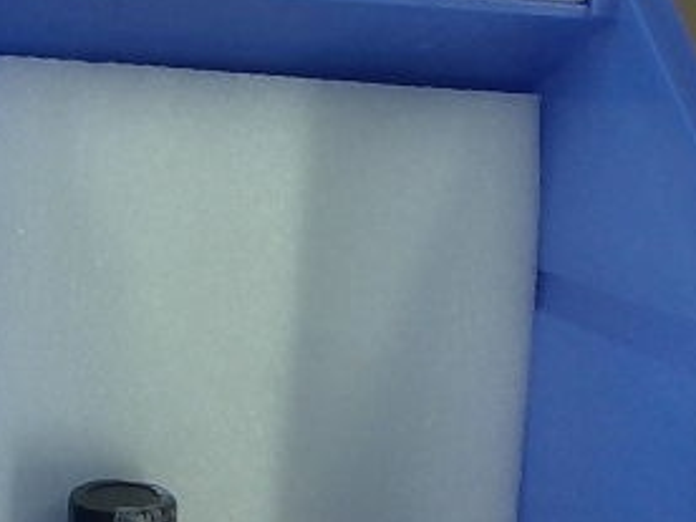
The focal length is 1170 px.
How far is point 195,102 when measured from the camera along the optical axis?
325mm

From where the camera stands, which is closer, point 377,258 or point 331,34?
point 331,34

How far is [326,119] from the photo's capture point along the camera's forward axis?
335 mm

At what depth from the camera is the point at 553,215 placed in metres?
0.341

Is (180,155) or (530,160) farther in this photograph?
(530,160)

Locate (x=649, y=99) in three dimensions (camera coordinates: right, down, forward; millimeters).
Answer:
(73, -40, 293)

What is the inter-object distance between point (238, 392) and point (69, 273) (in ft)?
0.196

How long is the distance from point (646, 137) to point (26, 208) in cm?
16.4

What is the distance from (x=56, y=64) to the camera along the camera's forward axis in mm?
314

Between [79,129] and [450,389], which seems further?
[450,389]

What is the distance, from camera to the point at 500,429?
0.360 m

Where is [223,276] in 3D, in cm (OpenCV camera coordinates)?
(-3.6, 0.4, 33.4)

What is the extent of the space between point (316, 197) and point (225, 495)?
90 millimetres

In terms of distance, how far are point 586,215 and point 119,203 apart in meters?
0.128

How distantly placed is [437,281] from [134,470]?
103 mm

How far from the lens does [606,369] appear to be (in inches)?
12.35

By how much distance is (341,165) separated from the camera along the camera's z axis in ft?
1.111

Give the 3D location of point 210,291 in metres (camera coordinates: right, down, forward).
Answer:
(-0.039, 0.009, 0.334)

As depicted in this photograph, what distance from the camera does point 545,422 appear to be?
0.345 meters

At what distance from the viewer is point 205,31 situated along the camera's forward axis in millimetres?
302

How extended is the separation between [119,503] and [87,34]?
127mm
